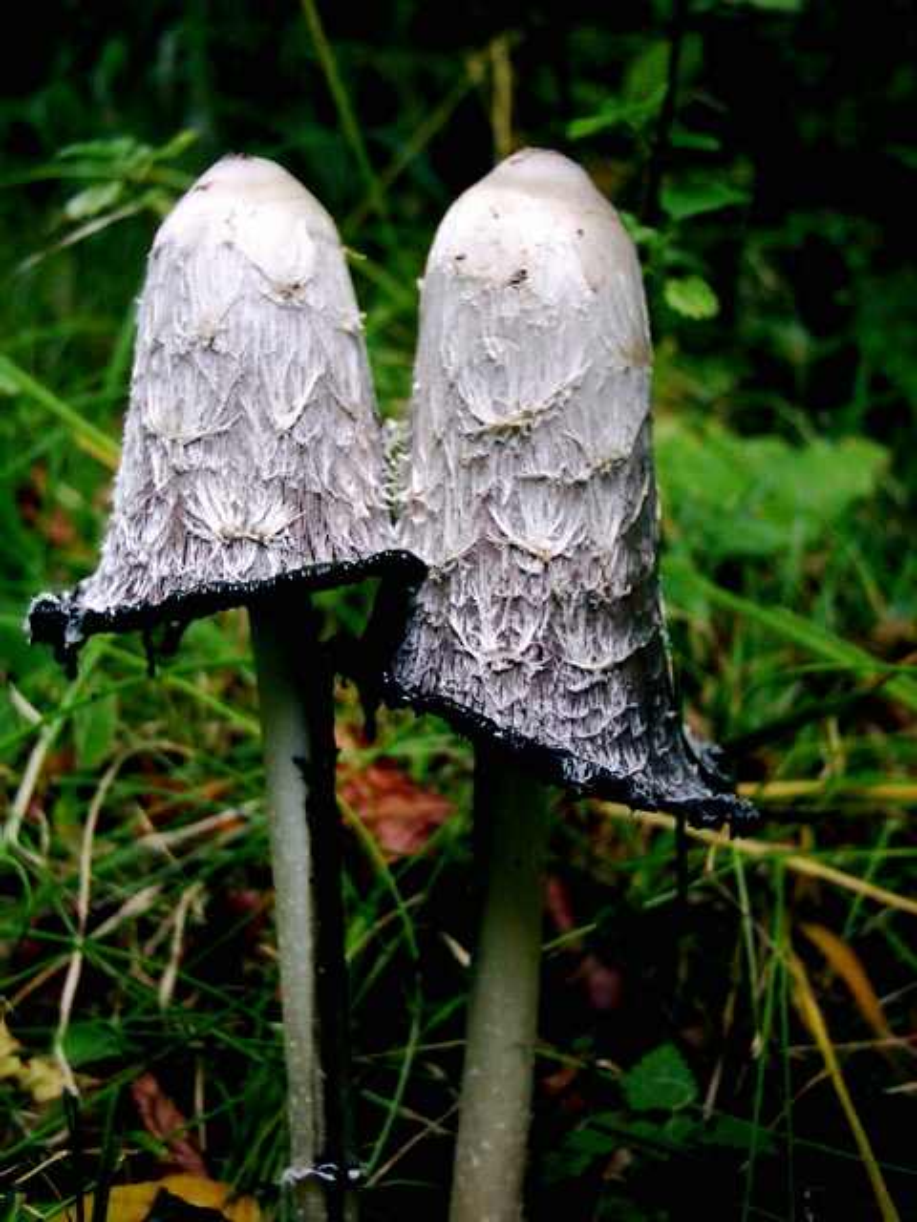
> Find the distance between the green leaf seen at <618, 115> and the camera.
Its depth is about 32.2 cm.
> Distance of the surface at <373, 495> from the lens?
The surface at <373, 495> sits about 26.3 cm away.
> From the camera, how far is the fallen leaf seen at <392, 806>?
37.3 cm.
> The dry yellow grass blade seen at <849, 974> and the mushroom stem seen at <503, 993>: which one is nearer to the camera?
Looks like the mushroom stem.
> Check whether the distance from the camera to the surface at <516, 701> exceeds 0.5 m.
no
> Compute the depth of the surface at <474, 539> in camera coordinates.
About 26.0 cm.
